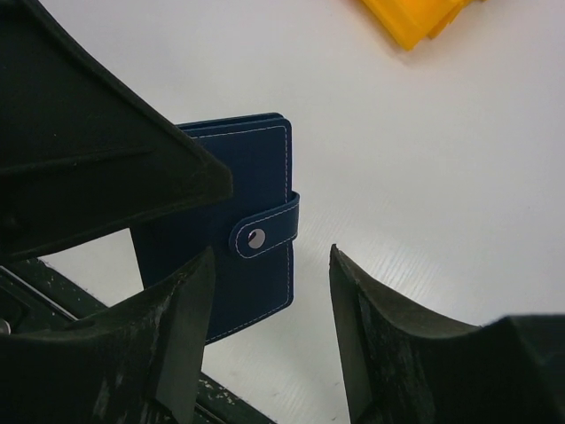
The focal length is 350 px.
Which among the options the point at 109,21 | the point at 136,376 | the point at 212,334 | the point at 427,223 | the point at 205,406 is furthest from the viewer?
the point at 109,21

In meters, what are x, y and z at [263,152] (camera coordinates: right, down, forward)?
(-0.008, -0.026, 0.154)

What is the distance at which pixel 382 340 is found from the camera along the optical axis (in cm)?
7.1

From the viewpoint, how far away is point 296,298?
0.385 meters

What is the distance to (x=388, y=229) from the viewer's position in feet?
1.303

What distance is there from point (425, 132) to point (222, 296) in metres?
0.347

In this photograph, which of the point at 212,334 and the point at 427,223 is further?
the point at 427,223

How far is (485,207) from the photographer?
1.317ft

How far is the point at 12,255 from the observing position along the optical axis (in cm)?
9.1

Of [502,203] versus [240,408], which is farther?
[502,203]

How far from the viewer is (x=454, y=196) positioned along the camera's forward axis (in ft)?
1.324

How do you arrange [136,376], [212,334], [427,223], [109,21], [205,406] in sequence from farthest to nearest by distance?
[109,21]
[427,223]
[205,406]
[212,334]
[136,376]

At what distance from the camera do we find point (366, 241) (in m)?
0.395

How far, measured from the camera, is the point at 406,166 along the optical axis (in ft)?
1.343

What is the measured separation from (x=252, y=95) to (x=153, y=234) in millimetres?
322

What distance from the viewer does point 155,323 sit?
0.268 ft

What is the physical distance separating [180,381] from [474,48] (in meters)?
0.502

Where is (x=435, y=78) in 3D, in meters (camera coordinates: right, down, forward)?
(0.189, -0.165, 0.428)

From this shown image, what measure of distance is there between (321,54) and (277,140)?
12.80 inches

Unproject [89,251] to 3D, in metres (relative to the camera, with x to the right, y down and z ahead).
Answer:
(-0.219, 0.045, 0.393)

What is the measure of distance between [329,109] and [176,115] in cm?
18.5

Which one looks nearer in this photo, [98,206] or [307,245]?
[98,206]

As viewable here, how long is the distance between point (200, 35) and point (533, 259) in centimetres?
48.2
